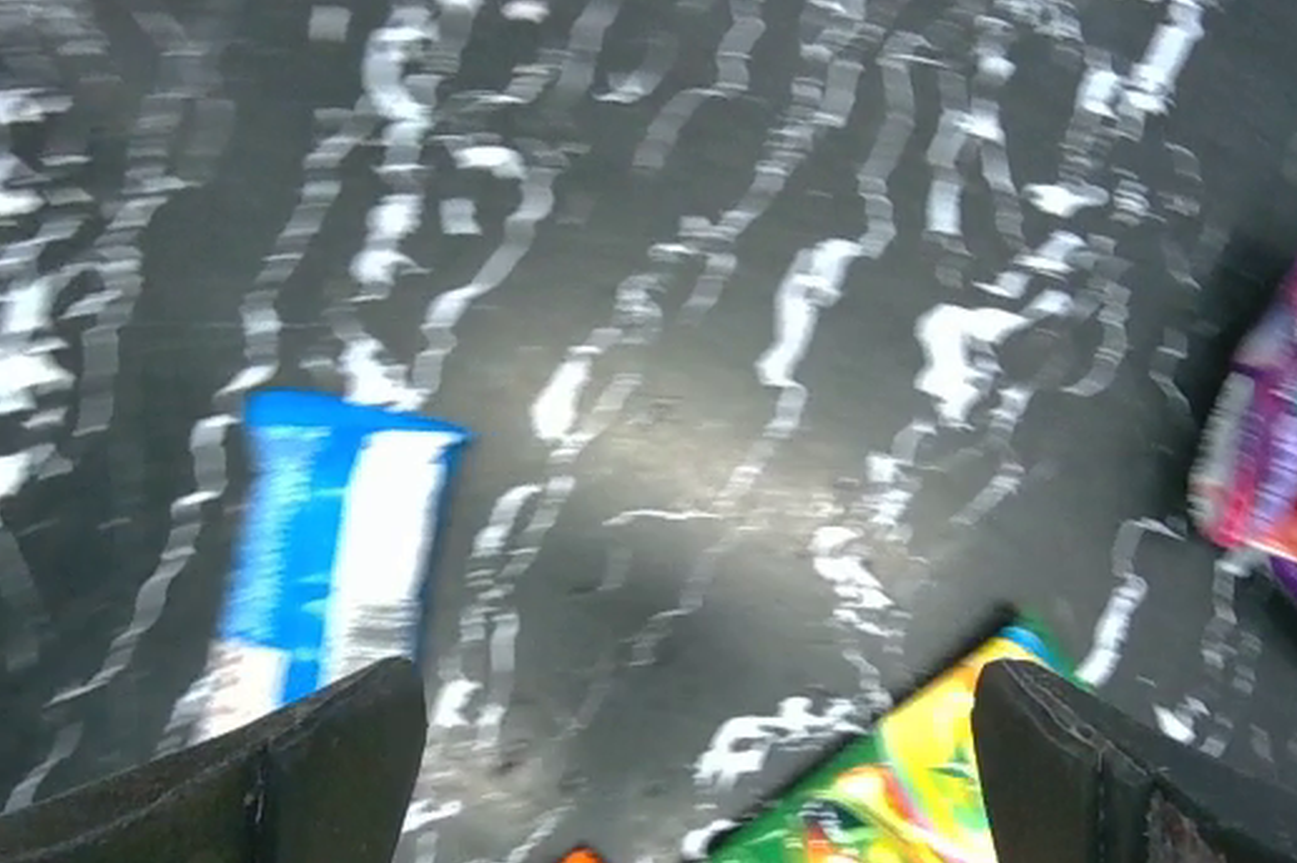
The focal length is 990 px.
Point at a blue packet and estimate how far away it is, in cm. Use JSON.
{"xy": [347, 492], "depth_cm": 28.2}
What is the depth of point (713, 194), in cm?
31.4
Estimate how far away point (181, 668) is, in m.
0.30
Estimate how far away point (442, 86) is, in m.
0.30
